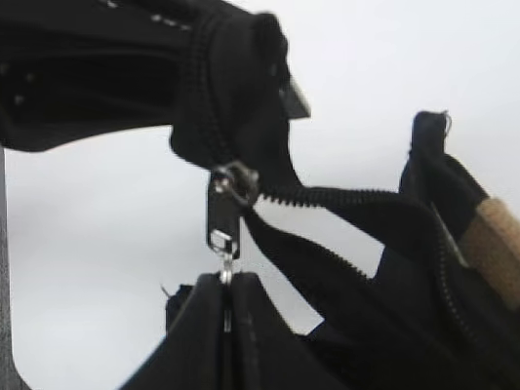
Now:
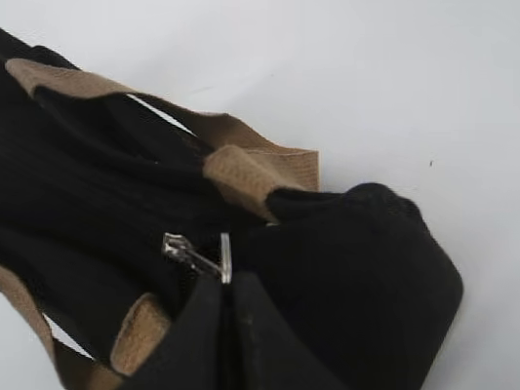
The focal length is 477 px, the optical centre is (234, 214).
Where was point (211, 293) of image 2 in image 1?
on the gripper
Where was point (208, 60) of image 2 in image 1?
[504, 182]
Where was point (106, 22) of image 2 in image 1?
[362, 84]
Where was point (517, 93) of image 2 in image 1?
out of view
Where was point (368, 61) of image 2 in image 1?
out of view
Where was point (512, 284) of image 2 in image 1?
out of view
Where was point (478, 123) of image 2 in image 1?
out of view
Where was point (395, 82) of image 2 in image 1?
out of view
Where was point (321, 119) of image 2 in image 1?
out of view
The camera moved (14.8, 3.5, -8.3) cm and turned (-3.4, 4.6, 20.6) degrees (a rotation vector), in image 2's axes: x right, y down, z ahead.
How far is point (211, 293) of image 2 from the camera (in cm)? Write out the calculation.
Match in image 1: it moves with the camera, so can't triangulate
Estimated depth ≈ 10.5 cm
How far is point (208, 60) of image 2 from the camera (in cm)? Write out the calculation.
Match in image 1: (504, 182)
Lens distortion: small
With the camera's turn undone = (504, 182) rotated by (3.4, -4.6, -20.6) degrees = (427, 72)
Disparity in x = 427 − 208 = 219 px
Pixels from centre = 427 − 234 = 193 px
Depth = (focal length × move right − pixels from centre × move ahead) / disparity = (477 × 14.8 − 193 × (-8.3)) / 219 = (7059.6 − (-1601.9)) / 219 = 8661.5 / 219 = 39.6 cm
